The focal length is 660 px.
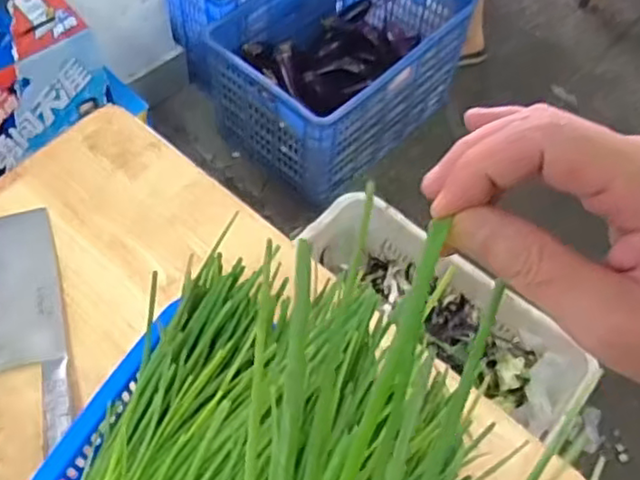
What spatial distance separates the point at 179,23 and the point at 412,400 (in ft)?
4.762

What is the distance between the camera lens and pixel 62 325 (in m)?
0.734

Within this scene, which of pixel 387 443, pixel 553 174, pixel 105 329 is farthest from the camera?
pixel 105 329

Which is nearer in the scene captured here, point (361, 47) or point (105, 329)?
point (105, 329)

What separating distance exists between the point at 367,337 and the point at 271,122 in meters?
1.076

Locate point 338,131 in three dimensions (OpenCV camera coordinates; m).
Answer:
(0.042, -0.251, 1.523)

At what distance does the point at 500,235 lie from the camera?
23.0cm

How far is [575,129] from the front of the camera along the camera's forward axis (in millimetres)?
212

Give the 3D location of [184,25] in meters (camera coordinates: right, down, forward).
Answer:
(-0.365, -0.575, 1.736)

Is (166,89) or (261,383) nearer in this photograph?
(261,383)

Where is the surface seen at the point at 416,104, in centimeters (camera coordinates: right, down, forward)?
(25.3, -35.5, 172.9)

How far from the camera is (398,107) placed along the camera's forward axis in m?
1.645

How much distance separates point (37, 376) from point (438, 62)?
50.73 inches

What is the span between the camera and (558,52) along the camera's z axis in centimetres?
210.3

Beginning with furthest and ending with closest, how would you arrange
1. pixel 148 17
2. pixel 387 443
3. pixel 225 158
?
pixel 225 158
pixel 148 17
pixel 387 443

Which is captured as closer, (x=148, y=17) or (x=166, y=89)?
(x=148, y=17)

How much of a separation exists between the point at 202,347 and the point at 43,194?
1.227 ft

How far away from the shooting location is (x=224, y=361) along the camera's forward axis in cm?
58.9

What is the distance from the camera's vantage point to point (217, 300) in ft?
1.974

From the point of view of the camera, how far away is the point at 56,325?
732 millimetres

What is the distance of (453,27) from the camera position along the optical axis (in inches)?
64.98

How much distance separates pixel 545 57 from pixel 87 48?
4.881 feet

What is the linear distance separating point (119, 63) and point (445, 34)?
0.827m
